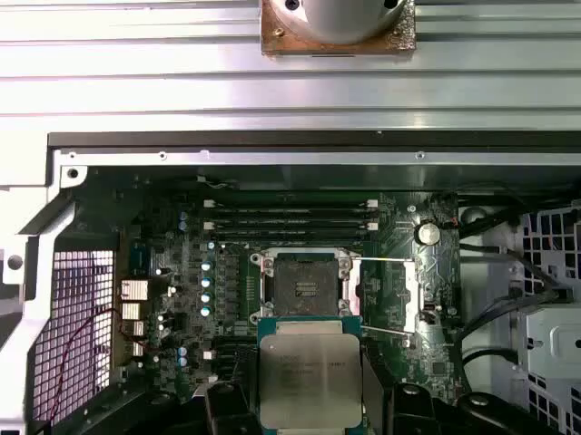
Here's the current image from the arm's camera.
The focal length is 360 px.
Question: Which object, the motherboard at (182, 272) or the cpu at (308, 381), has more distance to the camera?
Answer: The motherboard

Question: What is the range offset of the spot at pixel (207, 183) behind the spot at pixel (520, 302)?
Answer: About 51 mm

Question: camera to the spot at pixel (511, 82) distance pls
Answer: About 358 mm

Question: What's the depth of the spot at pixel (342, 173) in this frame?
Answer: About 268 mm

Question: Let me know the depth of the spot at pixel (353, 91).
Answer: About 362 mm

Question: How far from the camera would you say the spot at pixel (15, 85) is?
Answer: About 367 mm

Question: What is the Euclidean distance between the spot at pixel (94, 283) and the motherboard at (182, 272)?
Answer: About 79 mm

